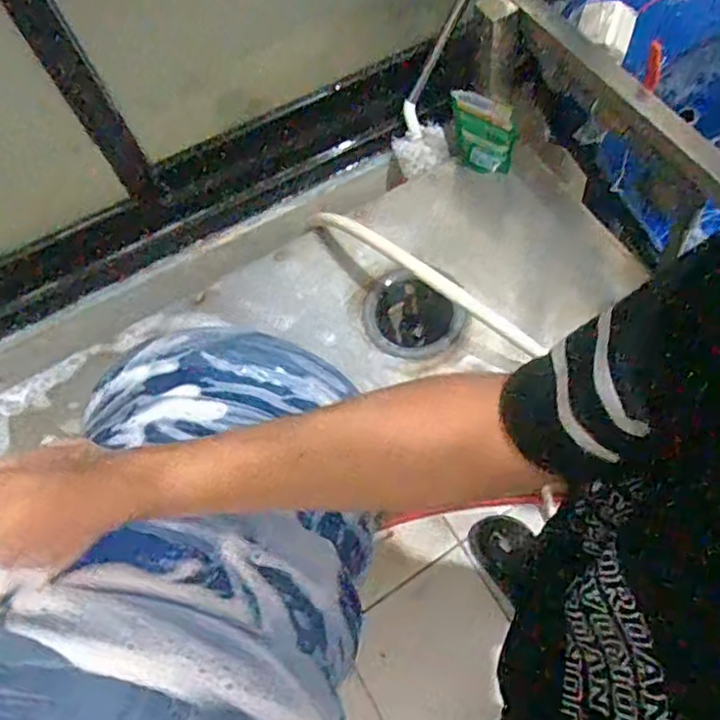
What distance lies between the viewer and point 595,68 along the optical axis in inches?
27.70

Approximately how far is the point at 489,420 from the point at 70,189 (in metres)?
0.633

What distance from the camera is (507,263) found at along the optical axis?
87.3 cm

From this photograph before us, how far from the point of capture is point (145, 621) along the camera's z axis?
0.372 metres

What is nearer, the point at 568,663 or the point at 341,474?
the point at 341,474

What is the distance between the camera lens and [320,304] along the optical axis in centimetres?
83.9

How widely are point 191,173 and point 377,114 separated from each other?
0.877 feet

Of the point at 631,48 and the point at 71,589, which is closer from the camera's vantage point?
the point at 71,589

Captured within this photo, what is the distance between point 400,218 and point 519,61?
0.254 meters

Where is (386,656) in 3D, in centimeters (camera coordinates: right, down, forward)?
(5.7, 57.2, 134.5)

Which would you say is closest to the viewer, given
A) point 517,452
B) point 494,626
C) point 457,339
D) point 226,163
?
point 517,452

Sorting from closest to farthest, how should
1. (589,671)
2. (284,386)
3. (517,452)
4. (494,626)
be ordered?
1. (517,452)
2. (589,671)
3. (284,386)
4. (494,626)

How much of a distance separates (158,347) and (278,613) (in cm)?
23.1

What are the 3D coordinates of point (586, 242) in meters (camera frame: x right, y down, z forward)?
(0.314, -0.163, 0.878)

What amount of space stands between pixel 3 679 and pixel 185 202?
633 mm

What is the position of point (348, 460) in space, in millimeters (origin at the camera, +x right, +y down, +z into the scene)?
(-5, 54, 373)

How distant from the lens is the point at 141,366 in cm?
54.0

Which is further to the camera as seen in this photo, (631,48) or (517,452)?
(631,48)

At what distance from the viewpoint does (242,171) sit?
90.9cm

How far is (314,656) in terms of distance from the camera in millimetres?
436

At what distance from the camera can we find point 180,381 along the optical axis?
1.696 ft

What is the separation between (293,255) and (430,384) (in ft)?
1.752

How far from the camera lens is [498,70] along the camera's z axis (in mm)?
791
